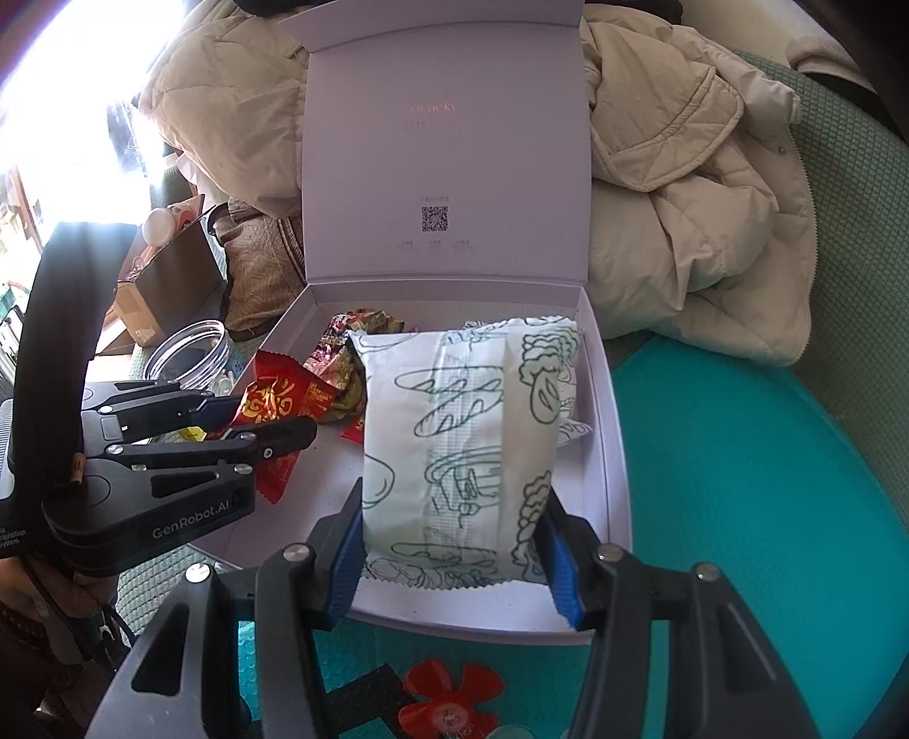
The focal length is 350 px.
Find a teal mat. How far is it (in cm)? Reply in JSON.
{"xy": [739, 484], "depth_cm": 17.7}
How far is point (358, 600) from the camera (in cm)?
15.7
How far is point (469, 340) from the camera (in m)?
0.100
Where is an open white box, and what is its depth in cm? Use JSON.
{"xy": [611, 455], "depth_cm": 15.3}
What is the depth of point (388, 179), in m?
0.220
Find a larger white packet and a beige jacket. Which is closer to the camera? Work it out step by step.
Larger white packet: at (466, 432), depth ≈ 9.0 cm
Beige jacket: at (682, 199), depth ≈ 20.0 cm
Compare the depths: 9.0 < 20.0
Closer: larger white packet
